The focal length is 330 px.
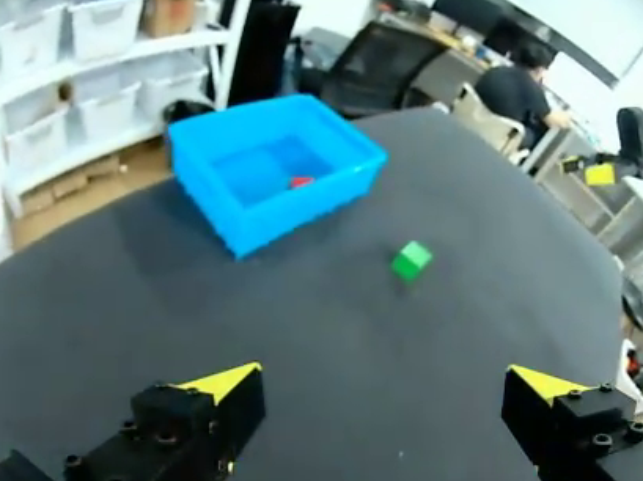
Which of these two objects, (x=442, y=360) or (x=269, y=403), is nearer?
(x=269, y=403)

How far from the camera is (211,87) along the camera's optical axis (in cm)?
158.3

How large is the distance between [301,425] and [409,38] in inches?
53.30

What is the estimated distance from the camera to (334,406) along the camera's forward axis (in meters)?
0.264

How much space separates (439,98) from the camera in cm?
254.2

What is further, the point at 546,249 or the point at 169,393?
the point at 546,249

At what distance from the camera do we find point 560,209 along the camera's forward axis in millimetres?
685

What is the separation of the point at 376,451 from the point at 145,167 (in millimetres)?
1508

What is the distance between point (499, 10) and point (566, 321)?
2956 mm

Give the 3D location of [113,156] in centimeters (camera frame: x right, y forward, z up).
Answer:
(-97.4, 128.0, 37.9)

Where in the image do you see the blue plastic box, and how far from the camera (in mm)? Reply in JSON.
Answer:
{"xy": [261, 222], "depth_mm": 324}

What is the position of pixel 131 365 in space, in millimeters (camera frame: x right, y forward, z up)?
(-166, 234, -101)

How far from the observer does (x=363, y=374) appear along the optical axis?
29.2 centimetres

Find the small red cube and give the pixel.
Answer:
(301,183)

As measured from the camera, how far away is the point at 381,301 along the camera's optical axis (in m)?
0.356

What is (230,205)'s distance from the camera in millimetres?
294

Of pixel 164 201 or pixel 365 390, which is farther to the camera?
pixel 164 201

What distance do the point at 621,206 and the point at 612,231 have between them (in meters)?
0.242

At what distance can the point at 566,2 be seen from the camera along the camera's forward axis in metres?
1.813
